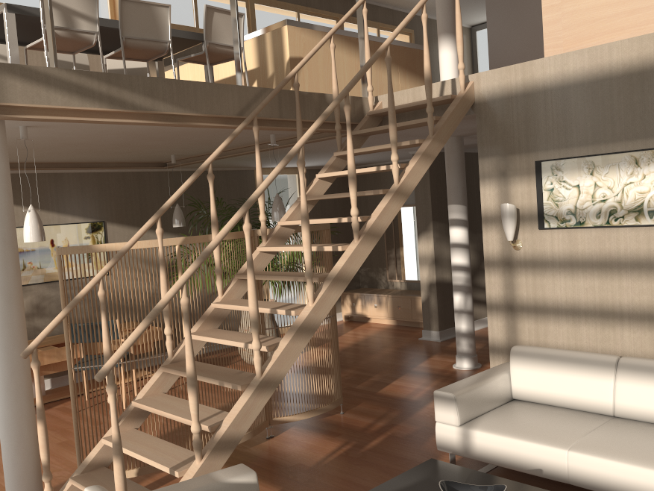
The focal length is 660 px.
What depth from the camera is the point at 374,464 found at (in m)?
4.50

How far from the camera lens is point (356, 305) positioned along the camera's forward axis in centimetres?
1003

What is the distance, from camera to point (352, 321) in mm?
10222

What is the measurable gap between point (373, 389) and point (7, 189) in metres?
3.80

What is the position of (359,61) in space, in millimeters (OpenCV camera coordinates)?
(348, -1989, 7174)

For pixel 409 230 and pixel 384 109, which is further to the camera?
pixel 409 230

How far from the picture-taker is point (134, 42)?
207 inches

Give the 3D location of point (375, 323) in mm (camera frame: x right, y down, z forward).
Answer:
(727, 1167, 9882)

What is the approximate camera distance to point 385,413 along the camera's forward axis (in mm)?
5597

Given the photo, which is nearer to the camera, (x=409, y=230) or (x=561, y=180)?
(x=561, y=180)

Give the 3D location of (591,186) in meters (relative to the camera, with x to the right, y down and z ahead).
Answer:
(1.78, -0.39, 4.41)

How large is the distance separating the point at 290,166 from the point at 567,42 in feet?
17.2

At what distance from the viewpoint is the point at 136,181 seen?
26.3ft

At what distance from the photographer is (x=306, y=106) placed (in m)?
5.28

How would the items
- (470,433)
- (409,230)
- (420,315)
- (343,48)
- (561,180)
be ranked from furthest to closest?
(409,230), (420,315), (343,48), (561,180), (470,433)

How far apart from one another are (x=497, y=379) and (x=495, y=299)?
848 millimetres

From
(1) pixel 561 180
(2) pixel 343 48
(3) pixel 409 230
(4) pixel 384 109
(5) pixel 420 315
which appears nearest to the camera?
(1) pixel 561 180

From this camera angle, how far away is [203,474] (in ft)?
10.9

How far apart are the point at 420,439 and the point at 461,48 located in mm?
2931

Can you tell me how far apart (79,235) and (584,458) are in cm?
595

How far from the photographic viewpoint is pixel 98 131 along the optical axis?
16.8 ft

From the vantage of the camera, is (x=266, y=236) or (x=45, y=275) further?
(x=45, y=275)

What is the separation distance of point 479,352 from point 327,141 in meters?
3.07
